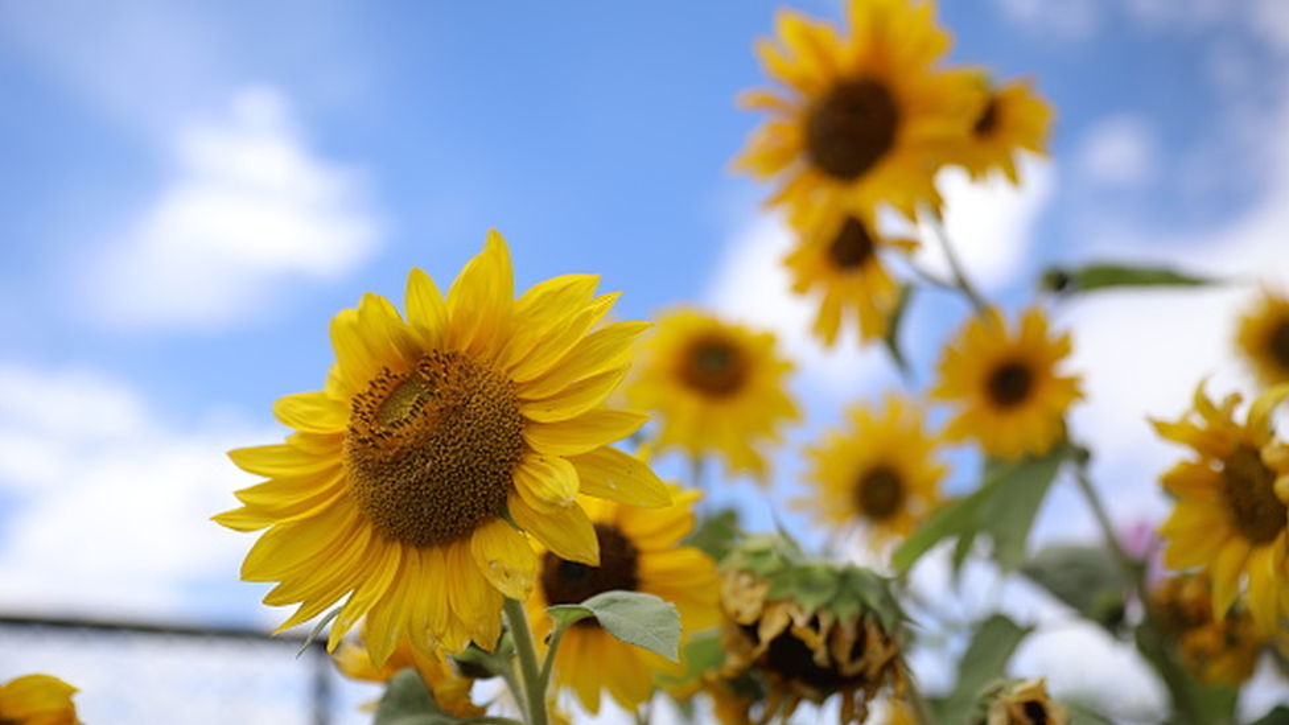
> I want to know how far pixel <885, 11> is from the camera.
~1.311m.
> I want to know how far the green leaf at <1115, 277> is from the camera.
~1.250m.
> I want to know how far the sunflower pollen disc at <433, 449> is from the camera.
~0.743m.
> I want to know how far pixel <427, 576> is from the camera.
~0.744m.
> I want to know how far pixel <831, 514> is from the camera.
~1.711m.
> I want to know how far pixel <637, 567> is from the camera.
~0.879m.
